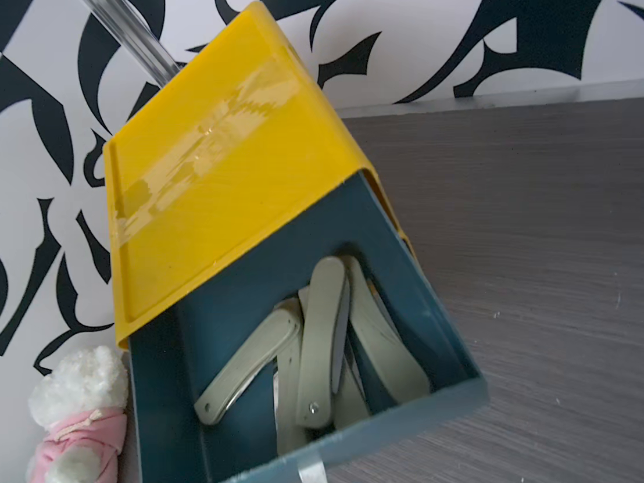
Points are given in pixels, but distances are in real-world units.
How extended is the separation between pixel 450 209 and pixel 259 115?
25.2 centimetres

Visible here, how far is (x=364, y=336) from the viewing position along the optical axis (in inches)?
9.09

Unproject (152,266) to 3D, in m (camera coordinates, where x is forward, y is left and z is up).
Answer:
(0.241, 0.111, -0.015)

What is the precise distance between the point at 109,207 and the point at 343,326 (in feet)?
0.649

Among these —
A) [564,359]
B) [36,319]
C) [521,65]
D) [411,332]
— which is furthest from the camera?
[36,319]

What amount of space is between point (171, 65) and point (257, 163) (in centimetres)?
47.0

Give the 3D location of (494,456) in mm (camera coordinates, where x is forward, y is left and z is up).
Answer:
(320, -136, -162)

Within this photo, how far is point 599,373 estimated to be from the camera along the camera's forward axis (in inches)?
12.63

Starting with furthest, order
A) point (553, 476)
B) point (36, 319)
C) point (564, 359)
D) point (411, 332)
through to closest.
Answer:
point (36, 319), point (564, 359), point (553, 476), point (411, 332)

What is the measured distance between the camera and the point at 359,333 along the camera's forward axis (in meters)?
0.233

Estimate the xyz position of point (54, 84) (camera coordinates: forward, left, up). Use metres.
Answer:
(0.494, 0.355, 0.194)

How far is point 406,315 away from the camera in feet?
0.762

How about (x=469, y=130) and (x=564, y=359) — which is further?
(x=469, y=130)

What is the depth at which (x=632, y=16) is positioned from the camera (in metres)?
0.387

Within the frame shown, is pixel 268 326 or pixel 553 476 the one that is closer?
pixel 268 326

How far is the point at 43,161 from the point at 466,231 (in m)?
0.527

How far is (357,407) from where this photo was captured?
22.0 cm

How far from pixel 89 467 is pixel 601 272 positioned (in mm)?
518

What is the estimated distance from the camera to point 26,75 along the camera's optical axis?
46.6 cm

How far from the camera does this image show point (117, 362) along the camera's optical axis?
0.448m

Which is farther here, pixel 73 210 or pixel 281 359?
pixel 73 210

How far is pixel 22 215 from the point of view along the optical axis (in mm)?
470

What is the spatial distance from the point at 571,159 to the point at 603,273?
4.33 inches
